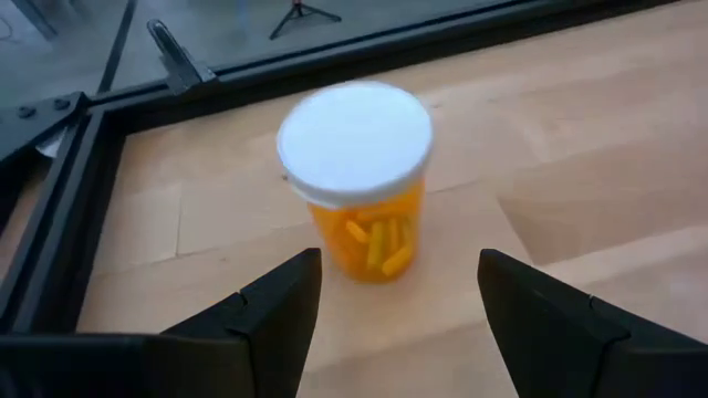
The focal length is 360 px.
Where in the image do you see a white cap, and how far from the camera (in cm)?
[356, 181], 10.7 cm

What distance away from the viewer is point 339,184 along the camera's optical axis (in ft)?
0.354

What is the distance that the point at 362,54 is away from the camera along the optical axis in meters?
0.227

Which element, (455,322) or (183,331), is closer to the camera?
(183,331)

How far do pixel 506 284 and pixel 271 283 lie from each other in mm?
56

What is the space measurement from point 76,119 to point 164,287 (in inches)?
5.18

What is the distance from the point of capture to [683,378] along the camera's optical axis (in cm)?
4.4

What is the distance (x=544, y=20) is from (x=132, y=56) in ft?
8.006

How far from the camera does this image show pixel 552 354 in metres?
0.069

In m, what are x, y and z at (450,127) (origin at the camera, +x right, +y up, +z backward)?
(0.052, 0.042, -0.200)

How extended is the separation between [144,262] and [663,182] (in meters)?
0.245

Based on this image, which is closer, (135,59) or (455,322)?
(455,322)

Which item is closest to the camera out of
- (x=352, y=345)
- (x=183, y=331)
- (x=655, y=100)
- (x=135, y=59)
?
(x=183, y=331)

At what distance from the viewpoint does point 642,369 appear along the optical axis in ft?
0.163

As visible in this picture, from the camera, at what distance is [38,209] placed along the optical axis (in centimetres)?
17.4

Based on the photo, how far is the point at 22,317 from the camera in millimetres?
140

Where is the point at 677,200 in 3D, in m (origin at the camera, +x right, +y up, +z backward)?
(0.142, 0.001, -0.158)

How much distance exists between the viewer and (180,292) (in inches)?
6.18
